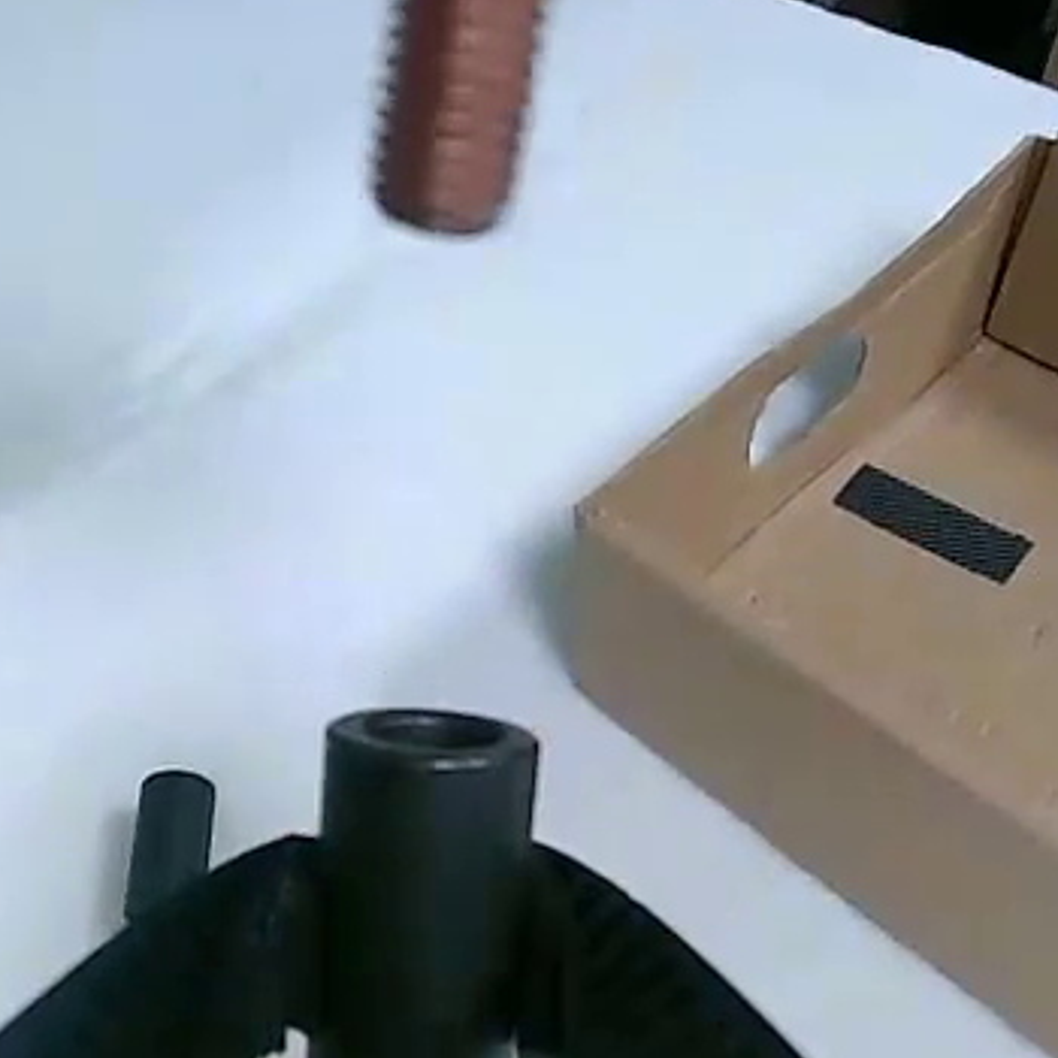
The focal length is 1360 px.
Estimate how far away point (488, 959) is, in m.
0.129
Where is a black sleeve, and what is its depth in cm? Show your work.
Pixel: (430, 917)
Edges: (320, 929), (519, 946)
Size in the image = √((519 − 320)² + (946 − 929)²) = 200 px
Real size ≈ 1.9 cm
Distance from the camera = focal length × real size ÷ size in the image = 1360 × 1.9 ÷ 200 = 12.9 cm
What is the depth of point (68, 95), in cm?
48.5
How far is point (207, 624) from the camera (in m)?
0.347
